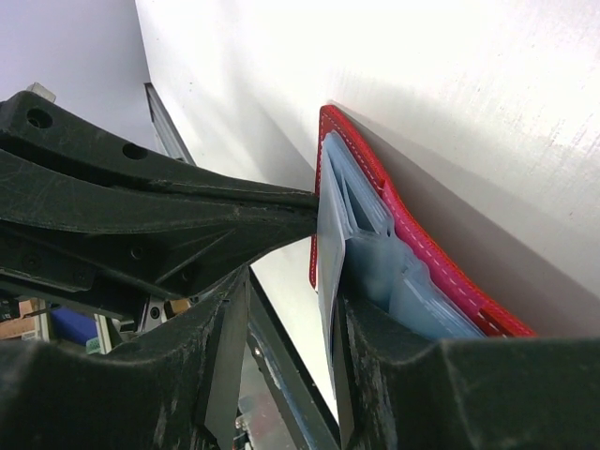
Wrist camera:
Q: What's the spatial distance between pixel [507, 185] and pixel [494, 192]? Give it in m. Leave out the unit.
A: 0.004
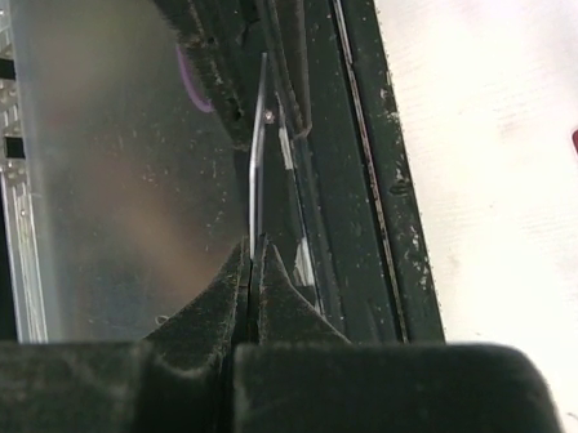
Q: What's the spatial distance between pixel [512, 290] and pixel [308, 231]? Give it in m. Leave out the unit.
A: 0.158
